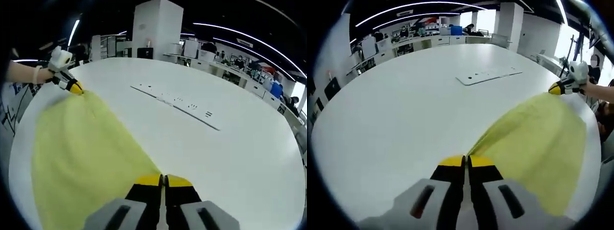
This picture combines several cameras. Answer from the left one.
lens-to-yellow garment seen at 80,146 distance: 13.7 cm
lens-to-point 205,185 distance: 10.0 cm
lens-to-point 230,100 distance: 31.6 cm
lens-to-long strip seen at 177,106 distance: 24.5 cm
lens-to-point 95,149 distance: 13.8 cm
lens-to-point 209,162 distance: 12.7 cm
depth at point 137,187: 7.5 cm
